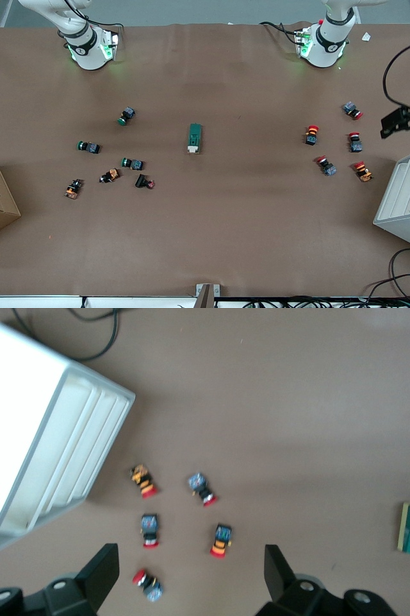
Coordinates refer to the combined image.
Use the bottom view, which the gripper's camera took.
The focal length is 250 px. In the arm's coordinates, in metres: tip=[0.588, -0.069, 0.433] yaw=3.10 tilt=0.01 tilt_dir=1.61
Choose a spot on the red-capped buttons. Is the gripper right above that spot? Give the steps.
Red-capped buttons: pixel (221, 540)
Where the gripper would land: (202, 473)
Offset right in the picture: about 0.040 m
Offset up in the picture: about -0.155 m
Picture right, in the arm's axes = (cos(yaw), sin(yaw)) = (cos(3.10), sin(3.10)) = (-0.999, 0.042)
Picture up, in the arm's axes = (-sin(yaw), cos(yaw)) = (-0.042, -0.999)
Move = offset right * picture right + offset up * picture up = 0.040 * (-0.999, 0.042) + (-0.155) * (-0.042, -0.999) = (-0.033, 0.157) m
Target = tip + move = (0.588, -0.069) + (-0.033, 0.157) = (0.555, 0.088) m
Distance to move = sqrt((-0.033)^2 + 0.157^2) = 0.160 m
Lined up (within 0.02 m)? 0.160 >= 0.02, so no
